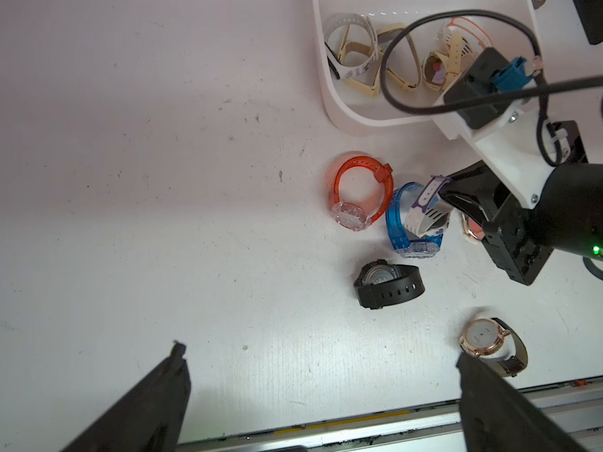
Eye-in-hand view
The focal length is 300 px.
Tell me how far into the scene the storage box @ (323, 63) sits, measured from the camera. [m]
Estimated at 0.264 m.
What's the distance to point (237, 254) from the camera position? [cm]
About 30.5 cm.
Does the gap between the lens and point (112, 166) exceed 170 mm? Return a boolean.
True
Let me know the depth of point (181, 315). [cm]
Around 29.6 cm.
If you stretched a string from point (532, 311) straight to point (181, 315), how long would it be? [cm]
About 39.1 cm apart.
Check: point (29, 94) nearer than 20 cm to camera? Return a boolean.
False
